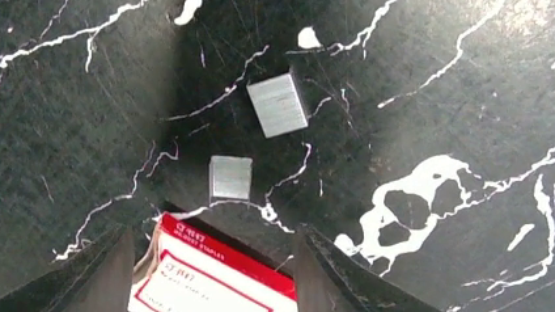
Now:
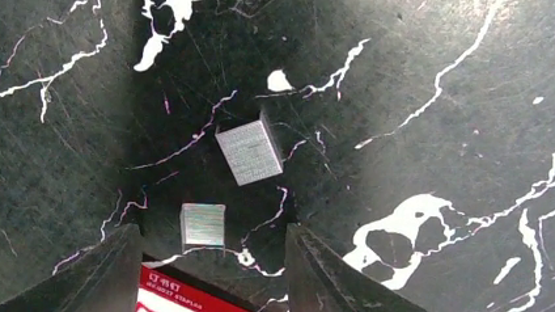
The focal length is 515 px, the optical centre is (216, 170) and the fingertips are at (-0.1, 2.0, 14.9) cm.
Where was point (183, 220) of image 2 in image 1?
[211, 173]
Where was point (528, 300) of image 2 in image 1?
[540, 269]
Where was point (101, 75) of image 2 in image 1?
[144, 27]
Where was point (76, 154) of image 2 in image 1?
[116, 103]
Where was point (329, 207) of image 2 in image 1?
[350, 165]
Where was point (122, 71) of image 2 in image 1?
[163, 24]
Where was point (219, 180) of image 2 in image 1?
[247, 132]
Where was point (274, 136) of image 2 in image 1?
[301, 92]
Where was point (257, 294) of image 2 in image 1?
[277, 250]
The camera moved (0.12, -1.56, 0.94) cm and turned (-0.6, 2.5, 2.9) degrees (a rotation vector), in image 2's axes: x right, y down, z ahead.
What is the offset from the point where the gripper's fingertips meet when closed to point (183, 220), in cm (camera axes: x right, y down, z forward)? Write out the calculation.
In image 1: (211, 173)
Lens distortion: small
Corrected for the turn = (211, 173) rotated by (0.6, -2.5, -2.9) degrees = (189, 168)
Parallax in y = 168 - 220 = -52 px
Pixels from centre = 168 - 170 = -2 px
Depth = (focal length * move down - pixels from centre * move ahead) / parallax = (515 * (-1.56) - (-2) * 0.94) / (-52) = (-803.4 - (-1.88)) / (-52) = -801.52 / (-52) = 15.4 cm
Right of the camera = (x - centre x) * depth / focal length = (183 - 216) * 15.4 / 515 = -1.0 cm
Down from the camera = (y - centre y) * depth / focal length = (220 - 170) * 15.4 / 515 = 1.5 cm
Offset = (right, down, depth) - fingertips = (-1.0, 1.5, 15.4) - (-0.1, 2.0, 14.9) = (-0.9, -0.5, 0.5) cm
Is that point where the fingertips would close? maybe
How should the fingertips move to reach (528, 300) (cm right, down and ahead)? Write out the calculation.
In image 1: (540, 269)
Lens distortion: small
Corrected for the turn = (540, 269) rotated by (0.6, -2.5, -2.9) degrees = (513, 245)
Parallax in y = 245 - 300 = -55 px
Pixels from centre = 245 - 170 = 75 px
Depth = (focal length * move down - pixels from centre * move ahead) / parallax = (515 * (-1.56) - 75 * 0.94) / (-55) = (-803.4 - 70.5) / (-55) = -873.9 / (-55) = 15.9 cm
Right of the camera = (x - centre x) * depth / focal length = (528 - 216) * 15.9 / 515 = 9.6 cm
Down from the camera = (y - centre y) * depth / focal length = (300 - 170) * 15.9 / 515 = 4.0 cm
Offset = (right, down, depth) - fingertips = (9.6, 4.0, 15.9) - (-0.1, 2.0, 14.9) = (9.7, 2.0, 1.0) cm
Is that point where the fingertips would close? no
